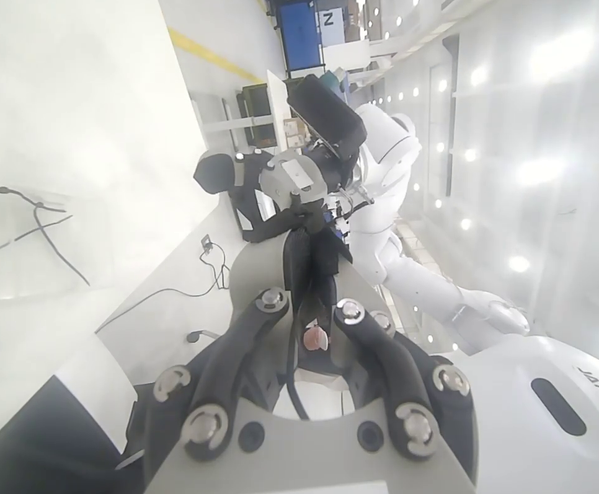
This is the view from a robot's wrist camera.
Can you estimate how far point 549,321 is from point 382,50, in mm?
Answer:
6263 mm
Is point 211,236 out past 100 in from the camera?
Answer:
no
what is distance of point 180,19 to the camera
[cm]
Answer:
196.4 cm
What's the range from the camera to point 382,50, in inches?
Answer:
235.2 in
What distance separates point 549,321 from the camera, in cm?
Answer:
414.6 cm
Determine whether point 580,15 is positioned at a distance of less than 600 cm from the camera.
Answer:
yes
